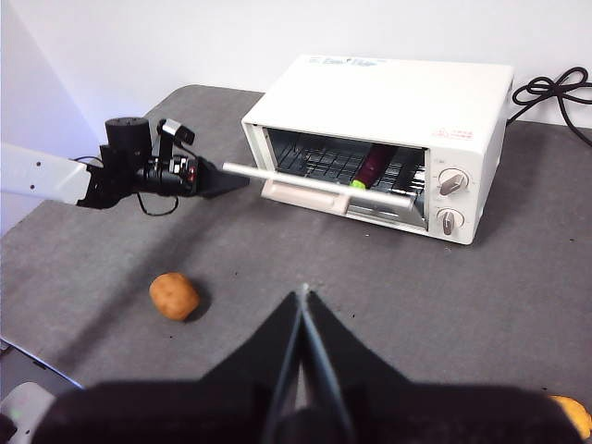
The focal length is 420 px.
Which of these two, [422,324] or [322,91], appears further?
[322,91]

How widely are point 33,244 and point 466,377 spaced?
2.702 ft

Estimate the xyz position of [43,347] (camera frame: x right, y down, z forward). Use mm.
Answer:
(-417, 203, 669)

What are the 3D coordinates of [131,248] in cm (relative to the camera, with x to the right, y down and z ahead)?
(-32.3, 5.3, 78.6)

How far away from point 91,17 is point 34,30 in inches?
12.76

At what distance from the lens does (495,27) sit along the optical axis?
74.1 cm

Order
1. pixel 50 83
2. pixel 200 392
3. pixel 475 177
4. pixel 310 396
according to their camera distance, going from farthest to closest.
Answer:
pixel 50 83 → pixel 475 177 → pixel 310 396 → pixel 200 392

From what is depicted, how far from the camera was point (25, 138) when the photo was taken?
1.48m

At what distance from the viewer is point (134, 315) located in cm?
67.9

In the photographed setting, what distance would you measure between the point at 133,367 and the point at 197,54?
83.7cm

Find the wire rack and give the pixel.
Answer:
(324,156)

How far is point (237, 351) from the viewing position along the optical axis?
0.294 ft

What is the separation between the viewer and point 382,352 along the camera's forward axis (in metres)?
0.56

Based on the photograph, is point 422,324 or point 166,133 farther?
point 166,133

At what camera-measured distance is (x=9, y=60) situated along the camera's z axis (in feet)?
4.51

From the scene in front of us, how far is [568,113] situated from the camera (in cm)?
78.6

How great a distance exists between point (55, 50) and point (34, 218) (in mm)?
796

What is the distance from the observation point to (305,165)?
0.81m
